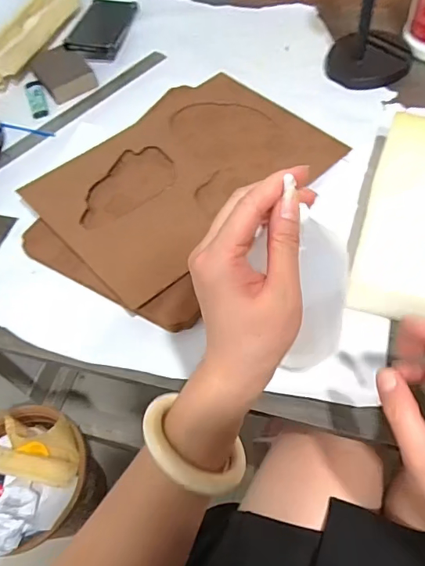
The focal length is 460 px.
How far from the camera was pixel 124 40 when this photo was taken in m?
0.76

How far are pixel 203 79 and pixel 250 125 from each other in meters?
0.13

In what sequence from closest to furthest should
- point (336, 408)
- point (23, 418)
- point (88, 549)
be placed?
point (88, 549)
point (336, 408)
point (23, 418)

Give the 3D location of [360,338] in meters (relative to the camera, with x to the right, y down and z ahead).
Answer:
(0.146, 0.055, 0.443)

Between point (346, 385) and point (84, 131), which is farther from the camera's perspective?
point (84, 131)

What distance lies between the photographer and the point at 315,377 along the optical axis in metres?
0.42

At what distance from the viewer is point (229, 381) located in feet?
0.94

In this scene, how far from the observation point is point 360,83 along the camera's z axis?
2.182ft

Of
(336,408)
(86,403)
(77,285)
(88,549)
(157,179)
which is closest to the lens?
(88,549)

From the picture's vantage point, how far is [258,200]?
27.7 cm

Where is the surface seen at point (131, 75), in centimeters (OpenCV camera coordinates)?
(-12.5, -31.9, 73.0)

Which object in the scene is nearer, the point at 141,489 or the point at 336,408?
the point at 141,489

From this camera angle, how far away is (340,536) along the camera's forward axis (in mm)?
407

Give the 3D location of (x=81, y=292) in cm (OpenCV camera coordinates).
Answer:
(-14.1, 1.1, 49.8)

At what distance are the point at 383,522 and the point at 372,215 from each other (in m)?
0.30

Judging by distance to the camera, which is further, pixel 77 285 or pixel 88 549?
pixel 77 285

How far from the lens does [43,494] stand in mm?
849

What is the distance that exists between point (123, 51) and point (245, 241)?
0.61 m

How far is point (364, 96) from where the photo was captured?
0.64m

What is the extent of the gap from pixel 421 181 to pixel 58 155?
45.5 cm

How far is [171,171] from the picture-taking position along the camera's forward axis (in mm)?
573

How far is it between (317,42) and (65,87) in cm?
39.1

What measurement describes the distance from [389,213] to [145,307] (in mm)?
275
